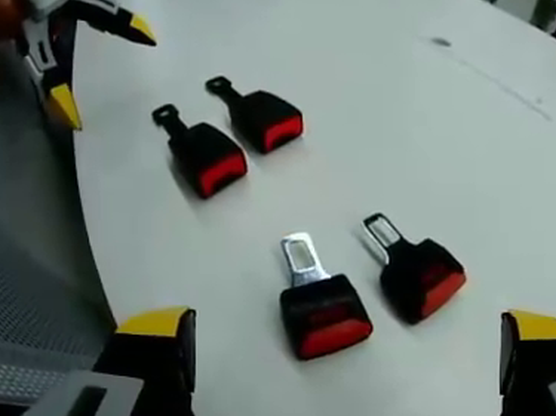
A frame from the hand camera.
How far does the camera sit from the surface at (190, 2)? Use a full sentence. From where the picture was taken, the surface at (190, 2) is about 62.0 cm away.
What's the camera's distance to the surface at (359, 307)? Use a full sentence. The z-distance from the camera to the surface at (359, 307) is 19.1 cm.
quick q: the surface at (463, 175) farther from cam than the surface at (266, 5)? Reply YES or NO. NO
How far is the surface at (246, 61) from where the picture was taken? Use a full sentence. From the viewpoint of this photo, the surface at (246, 61) is 41.6 cm away.
Need depth of the surface at (206, 320) from the camera. Use a full sentence. The distance from the camera to the surface at (206, 320) is 21.2 cm.
In this picture, how far from the camera is the surface at (209, 314)? Use a full sentence. The distance between the lens and the surface at (209, 314) is 21.5 cm.
